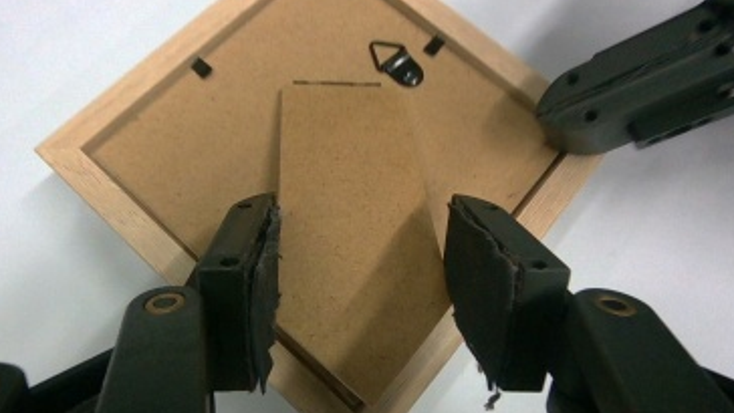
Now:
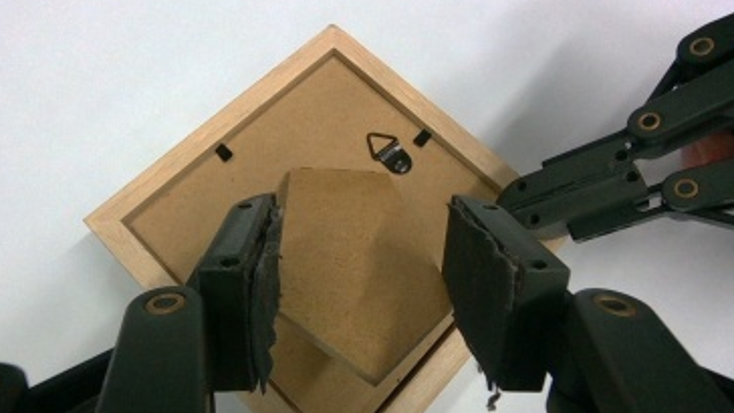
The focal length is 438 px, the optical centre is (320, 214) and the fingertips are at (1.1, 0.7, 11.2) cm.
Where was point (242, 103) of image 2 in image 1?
[221, 9]
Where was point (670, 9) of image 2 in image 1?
out of view
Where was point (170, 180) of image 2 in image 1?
[138, 100]
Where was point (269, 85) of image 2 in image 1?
out of view
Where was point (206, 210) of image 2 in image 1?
[183, 135]
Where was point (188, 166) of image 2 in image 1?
[159, 84]
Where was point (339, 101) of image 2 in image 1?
[335, 6]
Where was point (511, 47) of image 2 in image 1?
out of view
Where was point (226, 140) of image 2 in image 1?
[204, 53]
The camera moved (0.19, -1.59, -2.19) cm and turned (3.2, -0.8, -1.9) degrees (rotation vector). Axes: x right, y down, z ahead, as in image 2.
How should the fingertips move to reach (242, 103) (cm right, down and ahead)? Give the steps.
In image 1: (221, 9)
Lens distortion: small
Corrected for the turn = (221, 9) rotated by (-3.2, 0.8, 1.9) degrees = (236, 36)
Parallax in y = 36 − 103 = -67 px
Pixels from centre = 36 − 214 = -178 px
Depth = (focal length × move down − pixels from centre × move ahead) ÷ parallax = (438 × (-1.59) − (-178) × (-2.19)) ÷ (-67) = (-696.42 − 389.82) ÷ (-67) = -1086.24 ÷ (-67) = 16.2 cm
Right of the camera = (x − centre x) × depth ÷ focal length = (242 − 320) × 16.2 ÷ 438 = -2.9 cm
Down from the camera = (y − centre y) × depth ÷ focal length = (103 − 214) × 16.2 ÷ 438 = -4.1 cm
Offset = (right, down, depth) − fingertips = (-2.9, -4.1, 16.2) − (1.1, 0.7, 11.2) = (-4.0, -4.8, 5.0) cm
If I closed now, would that point be between the fingertips? no
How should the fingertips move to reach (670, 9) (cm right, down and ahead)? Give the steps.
In image 1: out of view, so can't triangulate
Depth ≈ 22.4 cm
Right of the camera ≈ 18.1 cm
Down from the camera ≈ -10.7 cm
Offset = (right, down, depth) − fingertips = (18.1, -10.7, 22.4) − (1.1, 0.7, 11.2) = (17.0, -11.4, 11.2) cm
If I closed now, would that point be between the fingertips? no
